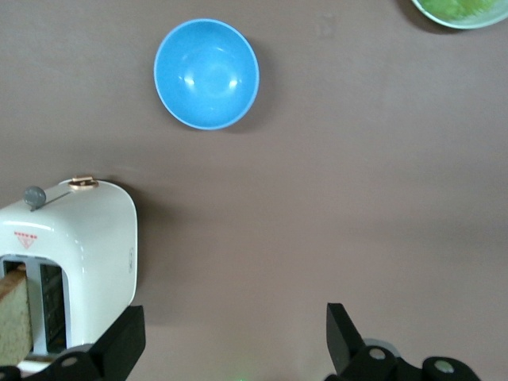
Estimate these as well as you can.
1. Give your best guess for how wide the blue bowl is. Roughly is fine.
136mm
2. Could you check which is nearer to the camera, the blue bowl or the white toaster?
the white toaster
